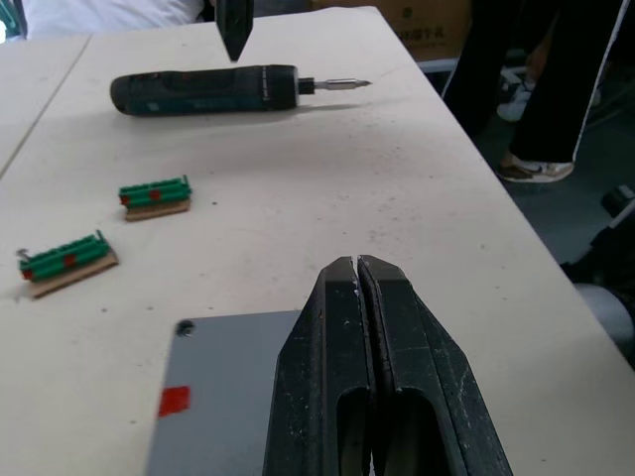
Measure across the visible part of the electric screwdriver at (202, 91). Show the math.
Real size ≈ 24.2 cm
Edges: (111, 96), (369, 82)
Size in pixels = √((369 - 111)² + (96 - 82)²) = 258 px
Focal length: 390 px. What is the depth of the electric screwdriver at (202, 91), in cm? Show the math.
Depth = focal length · real size / size in pixels = 390 · 24.2 / 258 = 36.6 cm
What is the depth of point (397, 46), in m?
0.44
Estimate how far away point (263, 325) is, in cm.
14.8
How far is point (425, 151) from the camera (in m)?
0.30
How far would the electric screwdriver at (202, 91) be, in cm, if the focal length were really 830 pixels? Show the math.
Depth = focal length · real size / size in pixels = 830 · 24.2 / 258 = 77.9 cm
